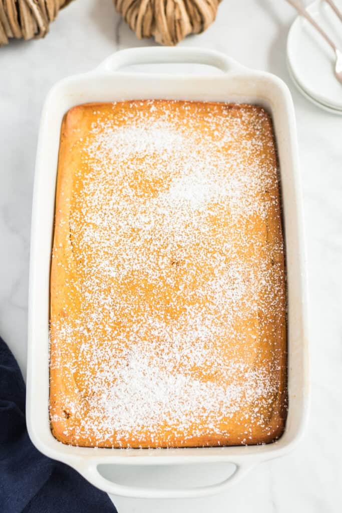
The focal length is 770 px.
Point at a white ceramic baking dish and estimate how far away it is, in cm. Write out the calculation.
Pixel: (42, 244)
Endpoints: (152, 496), (174, 50)
Size in pixels = sqrt((174 - 152)^2 + (496 - 50)^2) = 447 px
True size ≈ 39.6 cm
Depth = focal length * true size / size in pixels = 770 * 39.6 / 447 = 68.2 cm
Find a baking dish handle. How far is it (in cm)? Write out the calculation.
Pixel: (159, 492)
Endpoints: (79, 472), (249, 471)
Size in pixels = sqrt((249 - 79)^2 + (472 - 471)^2) = 170 px
True size ≈ 14.1 cm
Depth = focal length * true size / size in pixels = 770 * 14.1 / 170 = 63.9 cm
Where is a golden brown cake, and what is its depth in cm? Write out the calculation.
Pixel: (167, 277)
Endpoints: (165, 100), (167, 446)
Size in pixels = sqrt((167 - 165)^2 + (446 - 100)^2) = 346 px
True size ≈ 31.0 cm
Depth = focal length * true size / size in pixels = 770 * 31.0 / 346 = 69.0 cm
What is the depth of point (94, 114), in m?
0.733
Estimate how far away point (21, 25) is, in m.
0.763
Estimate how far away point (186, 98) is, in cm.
73.5
